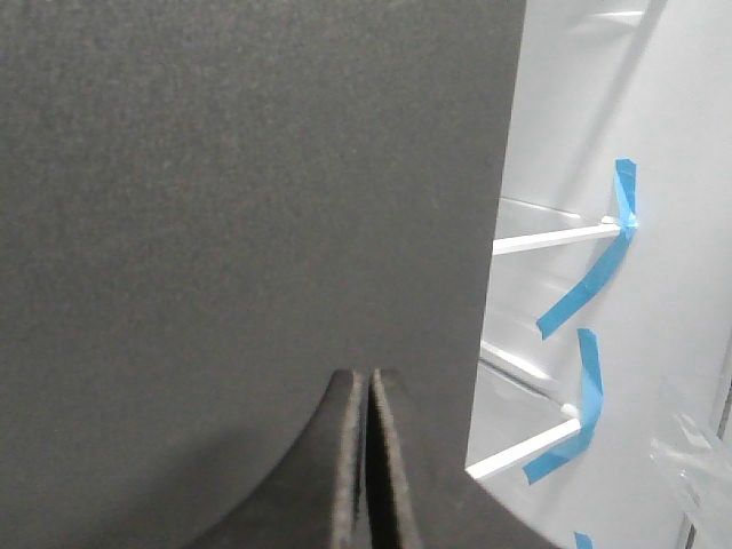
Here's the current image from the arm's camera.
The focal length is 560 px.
Point to the dark-grey door slab, then give the depth in m.
Answer: column 228, row 193, 0.19 m
Can you measure point column 315, row 135 to point column 71, row 25? Roughly is fine. Use a full sentence.
Answer: Measured in 3D, the distance from point column 315, row 135 to point column 71, row 25 is 0.08 m.
Between point column 259, row 213 and point column 235, row 312, how far is it? Roughly is fine. Use a full sentence.
Answer: In the real scene, point column 235, row 312 and point column 259, row 213 are separated by 0.04 m, point to point.
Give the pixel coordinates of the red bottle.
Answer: This photo doesn't show any red bottle.
